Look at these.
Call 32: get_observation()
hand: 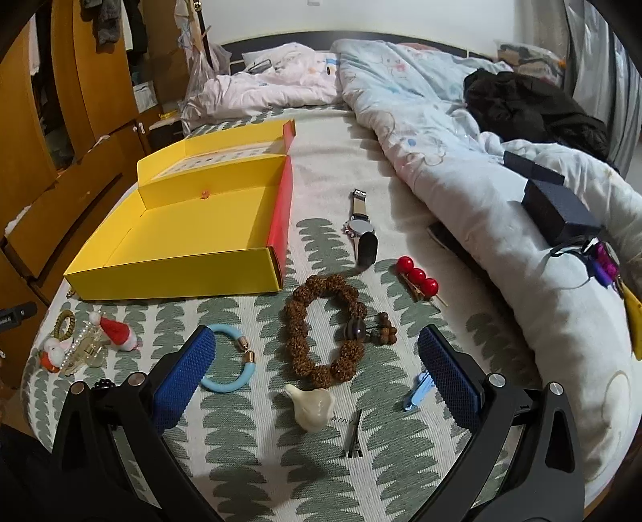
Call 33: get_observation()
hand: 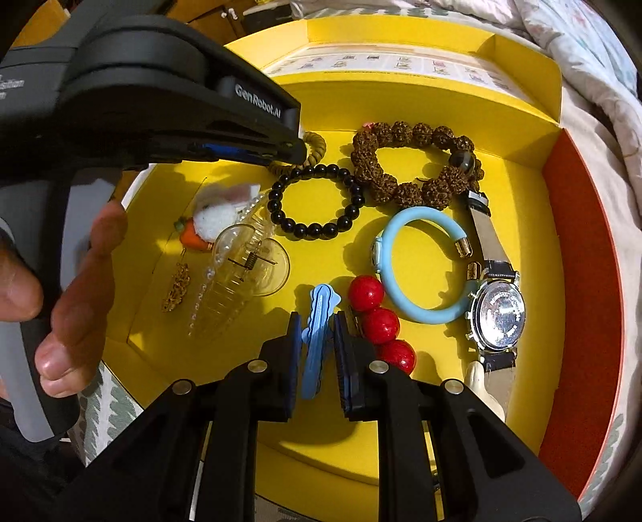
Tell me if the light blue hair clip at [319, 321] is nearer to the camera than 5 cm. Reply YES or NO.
NO

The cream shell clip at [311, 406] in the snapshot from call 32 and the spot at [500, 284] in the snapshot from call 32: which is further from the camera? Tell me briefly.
The spot at [500, 284] in the snapshot from call 32.

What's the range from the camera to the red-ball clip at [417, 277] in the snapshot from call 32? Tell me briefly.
Approximately 23.4 cm.

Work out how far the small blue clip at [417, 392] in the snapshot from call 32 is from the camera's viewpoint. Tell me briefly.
About 15.5 cm from the camera.

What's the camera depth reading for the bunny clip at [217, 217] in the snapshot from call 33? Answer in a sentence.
The camera is 13.9 cm from the bunny clip at [217, 217] in the snapshot from call 33.

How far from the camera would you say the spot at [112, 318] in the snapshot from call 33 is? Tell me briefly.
Maybe 14.8 cm.

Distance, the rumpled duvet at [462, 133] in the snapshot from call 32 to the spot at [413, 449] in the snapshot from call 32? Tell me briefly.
Around 54.1 cm.

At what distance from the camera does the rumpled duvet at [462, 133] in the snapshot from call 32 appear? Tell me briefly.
40.9 cm or so.

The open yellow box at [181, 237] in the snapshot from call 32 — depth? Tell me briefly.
Looks like 32.3 cm.

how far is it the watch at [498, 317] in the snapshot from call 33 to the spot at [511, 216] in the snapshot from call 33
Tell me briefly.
Around 8.1 cm, point to point.

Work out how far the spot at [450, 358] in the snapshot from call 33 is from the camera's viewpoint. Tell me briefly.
Maybe 10.5 cm.

